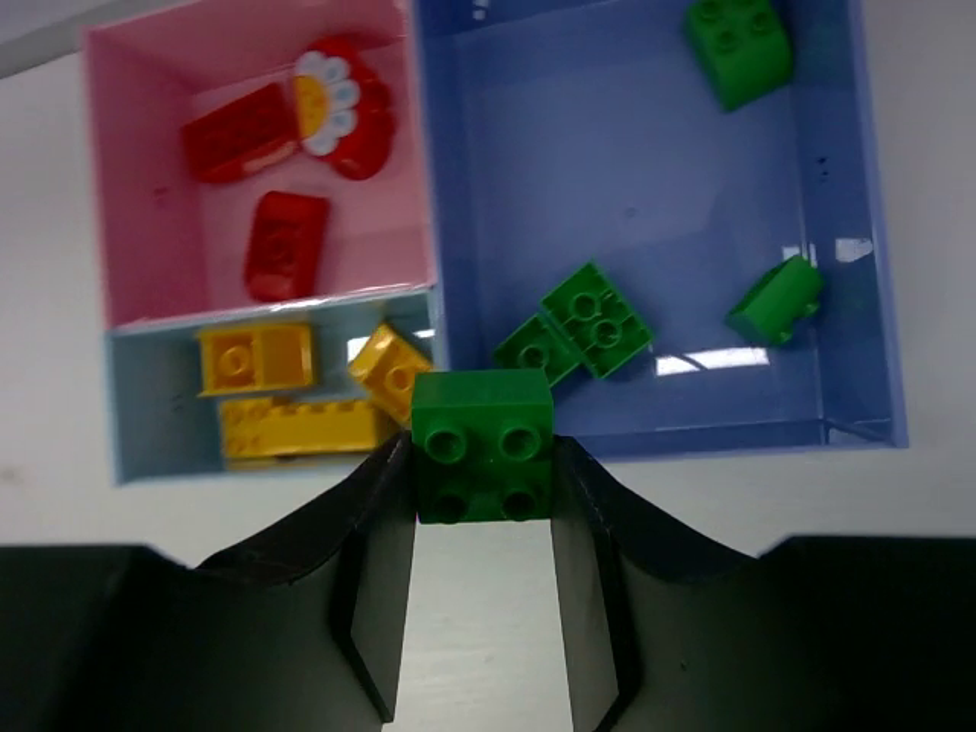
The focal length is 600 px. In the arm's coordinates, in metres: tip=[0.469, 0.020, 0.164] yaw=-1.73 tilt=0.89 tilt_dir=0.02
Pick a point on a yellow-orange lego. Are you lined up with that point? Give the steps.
Yellow-orange lego: pixel (388, 365)
Where the gripper would land if lowered straight down: (482, 447)
Gap right in the image ≈ -0.082 m
Gap up in the image ≈ 0.022 m
Image right, in the arm's axes = (cos(yaw), sin(yaw)) = (cos(-1.73), sin(-1.73)) = (-0.159, -0.987)
Image up, in the arm's axes = (-sin(yaw), cos(yaw)) = (0.987, -0.159)
Move = gap right · image right + gap up · image up = -0.082 · (-0.159, -0.987) + 0.022 · (0.987, -0.159) = (0.035, 0.077) m
Target = tip + move = (0.469, 0.020) + (0.035, 0.077) = (0.504, 0.097) m
Length of the move = √(0.035² + 0.077²) = 0.085 m
Lined up (within 0.02 m)? 0.085 ≥ 0.02, so no
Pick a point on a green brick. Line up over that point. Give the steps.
Green brick: pixel (587, 308)
Where the gripper would land if lowered straight down: (482, 447)
Gap right in the image ≈ 0.018 m
Gap up in the image ≈ 0.047 m
Image right, in the arm's axes = (cos(yaw), sin(yaw)) = (cos(-1.73), sin(-1.73)) = (-0.159, -0.987)
Image up, in the arm's axes = (-sin(yaw), cos(yaw)) = (0.987, -0.159)
Move = gap right · image right + gap up · image up = 0.018 · (-0.159, -0.987) + 0.047 · (0.987, -0.159) = (0.044, -0.025) m
Target = tip + move = (0.469, 0.020) + (0.044, -0.025) = (0.513, -0.005) m
Length of the move = √(0.044² + (-0.025)²) = 0.051 m
Already lined up (within 0.02 m)? 0.051 ≥ 0.02, so no
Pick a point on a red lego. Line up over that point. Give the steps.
Red lego: pixel (290, 220)
Where the gripper would land if lowered straight down: (482, 447)
Gap right in the image ≈ -0.135 m
Gap up in the image ≈ 0.098 m
Image right, in the arm's axes = (cos(yaw), sin(yaw)) = (cos(-1.73), sin(-1.73)) = (-0.159, -0.987)
Image up, in the arm's axes = (-sin(yaw), cos(yaw)) = (0.987, -0.159)
Move = gap right · image right + gap up · image up = -0.135 · (-0.159, -0.987) + 0.098 · (0.987, -0.159) = (0.118, 0.118) m
Target = tip + move = (0.469, 0.020) + (0.118, 0.118) = (0.587, 0.138) m
Length of the move = √(0.118² + 0.118²) = 0.167 m
Already lined up (within 0.02 m)? 0.167 ≥ 0.02, so no
